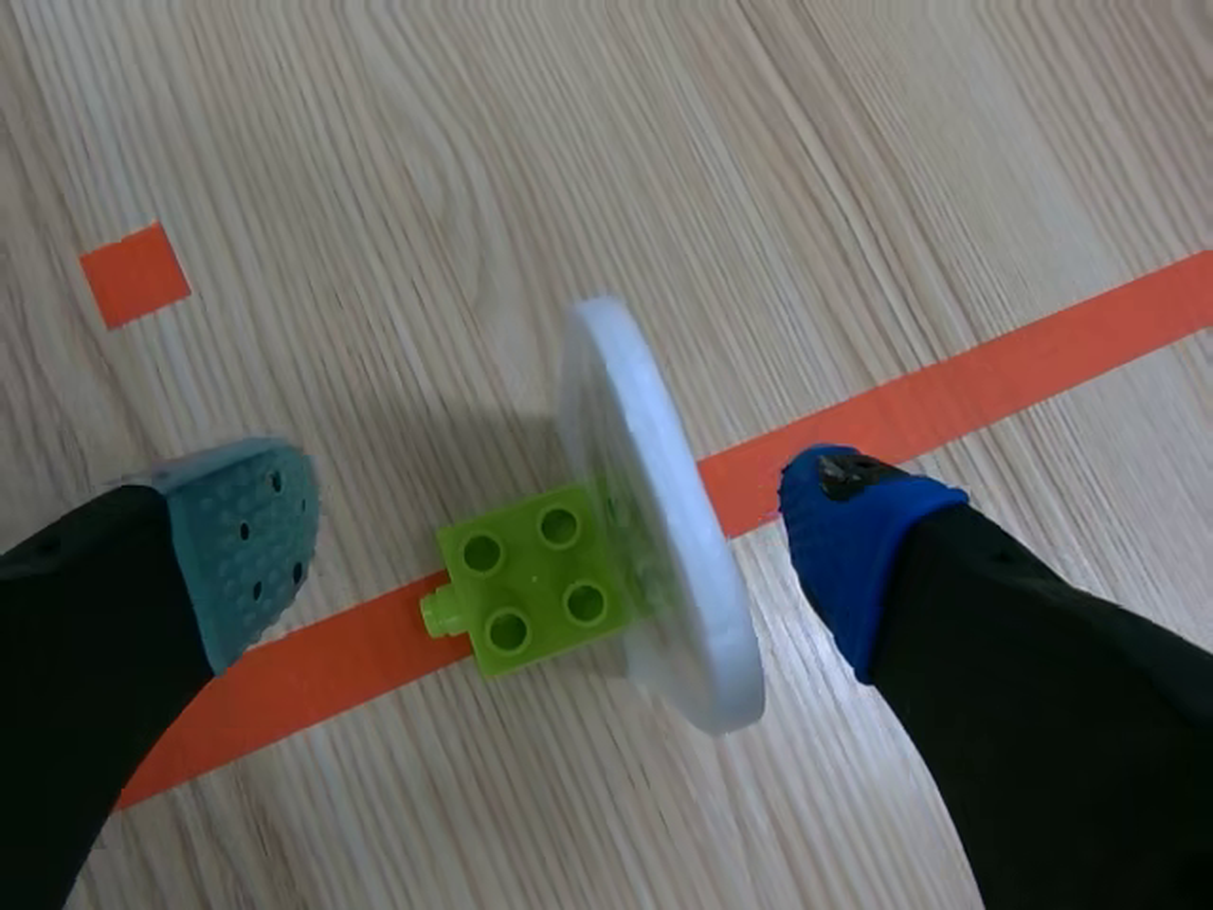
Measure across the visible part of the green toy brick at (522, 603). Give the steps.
Real size: about 3.4 cm
Edges: (492, 514), (542, 659)
Size in pixels = sqrt((542 - 492)^2 + (659 - 514)^2) = 153 px
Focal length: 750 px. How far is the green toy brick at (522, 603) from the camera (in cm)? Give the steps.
Distance from the camera = focal length * real size / size in pixels = 750 * 3.4 / 153 = 16.7 cm
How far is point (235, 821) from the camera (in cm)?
15.9
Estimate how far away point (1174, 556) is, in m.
0.197
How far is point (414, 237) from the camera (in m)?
0.191
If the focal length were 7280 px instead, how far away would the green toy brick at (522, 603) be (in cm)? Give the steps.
Distance from the camera = focal length * real size / size in pixels = 7280 * 3.4 / 153 = 161.8 cm
